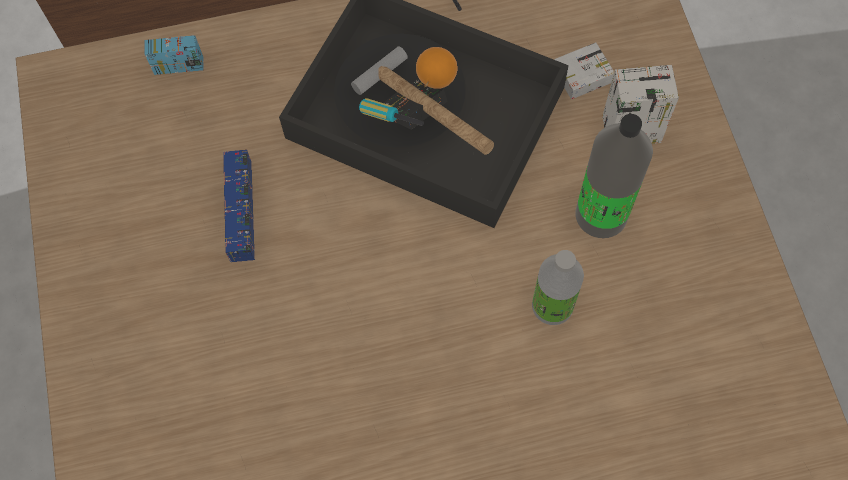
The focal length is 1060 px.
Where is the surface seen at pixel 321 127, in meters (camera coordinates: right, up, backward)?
(-0.179, 0.197, -1.851)

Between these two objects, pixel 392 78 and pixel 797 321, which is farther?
pixel 392 78

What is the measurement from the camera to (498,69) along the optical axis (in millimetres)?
1891

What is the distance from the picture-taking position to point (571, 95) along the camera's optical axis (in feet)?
6.09

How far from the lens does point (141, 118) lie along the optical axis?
73.56 inches

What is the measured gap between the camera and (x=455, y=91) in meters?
1.85

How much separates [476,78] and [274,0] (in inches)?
28.37

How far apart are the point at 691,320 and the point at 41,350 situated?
67.98 inches

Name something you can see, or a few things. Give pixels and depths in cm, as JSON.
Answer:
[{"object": "hammer", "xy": [419, 97], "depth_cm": 179.6}, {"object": "box", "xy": [174, 55], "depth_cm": 185.3}]

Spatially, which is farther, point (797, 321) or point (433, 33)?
point (433, 33)

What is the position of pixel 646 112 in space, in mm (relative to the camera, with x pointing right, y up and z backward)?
(363, 208, -1725)

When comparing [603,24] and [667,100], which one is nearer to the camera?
[667,100]

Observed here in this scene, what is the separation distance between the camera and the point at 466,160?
1.82 metres

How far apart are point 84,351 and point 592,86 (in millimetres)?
966

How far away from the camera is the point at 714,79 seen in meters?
2.97

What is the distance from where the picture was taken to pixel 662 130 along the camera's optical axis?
1788mm

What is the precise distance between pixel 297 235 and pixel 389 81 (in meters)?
0.31

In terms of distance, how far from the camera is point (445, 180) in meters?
1.81
